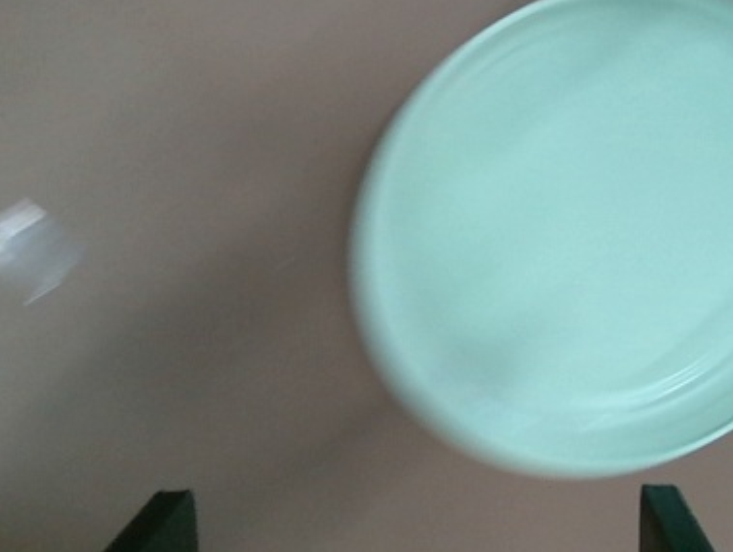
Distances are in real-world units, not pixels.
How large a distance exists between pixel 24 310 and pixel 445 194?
17.2 cm

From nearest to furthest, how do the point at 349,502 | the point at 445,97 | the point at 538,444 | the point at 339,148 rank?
the point at 445,97 → the point at 339,148 → the point at 538,444 → the point at 349,502

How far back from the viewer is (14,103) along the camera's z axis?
0.286m

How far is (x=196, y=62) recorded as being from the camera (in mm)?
280

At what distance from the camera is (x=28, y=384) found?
328 mm

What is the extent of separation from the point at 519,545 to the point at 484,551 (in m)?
0.017

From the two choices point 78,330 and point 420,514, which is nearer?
point 78,330

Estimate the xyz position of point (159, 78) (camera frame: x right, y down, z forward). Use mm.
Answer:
(-75, -73, 282)

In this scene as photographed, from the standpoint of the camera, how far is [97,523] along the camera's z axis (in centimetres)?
35.4

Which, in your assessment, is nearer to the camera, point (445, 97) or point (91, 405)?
point (445, 97)

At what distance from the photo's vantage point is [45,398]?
0.331 metres

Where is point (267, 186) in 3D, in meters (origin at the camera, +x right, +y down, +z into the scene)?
(-0.037, -0.035, 0.297)

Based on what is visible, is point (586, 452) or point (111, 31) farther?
point (586, 452)

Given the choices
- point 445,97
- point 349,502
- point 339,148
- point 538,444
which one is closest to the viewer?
point 445,97

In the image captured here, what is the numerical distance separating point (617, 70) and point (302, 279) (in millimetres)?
149

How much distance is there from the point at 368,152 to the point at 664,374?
0.161 metres

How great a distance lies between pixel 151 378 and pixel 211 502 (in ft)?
0.214

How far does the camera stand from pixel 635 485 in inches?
13.79

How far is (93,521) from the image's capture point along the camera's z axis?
35.3 centimetres

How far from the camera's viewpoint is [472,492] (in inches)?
13.81

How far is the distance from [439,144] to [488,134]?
0.064 ft

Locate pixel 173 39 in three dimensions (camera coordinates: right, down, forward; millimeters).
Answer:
(-69, -86, 277)

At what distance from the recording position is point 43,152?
292mm
